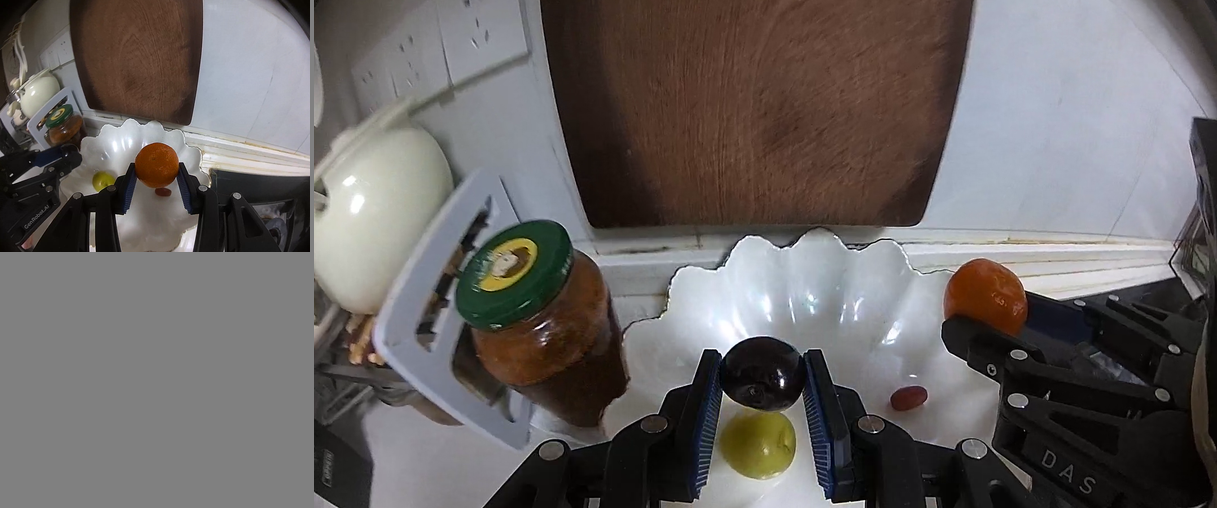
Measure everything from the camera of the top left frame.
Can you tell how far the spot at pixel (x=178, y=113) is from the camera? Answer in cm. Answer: 21.2
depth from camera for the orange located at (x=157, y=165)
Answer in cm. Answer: 9.9
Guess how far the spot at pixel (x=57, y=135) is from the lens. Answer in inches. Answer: 7.8
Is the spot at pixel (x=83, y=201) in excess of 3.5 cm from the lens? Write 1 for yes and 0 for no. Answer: 1
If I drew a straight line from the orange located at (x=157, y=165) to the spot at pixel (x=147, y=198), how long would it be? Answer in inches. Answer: 6.0
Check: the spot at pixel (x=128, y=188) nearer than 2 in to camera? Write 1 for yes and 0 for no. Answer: 0
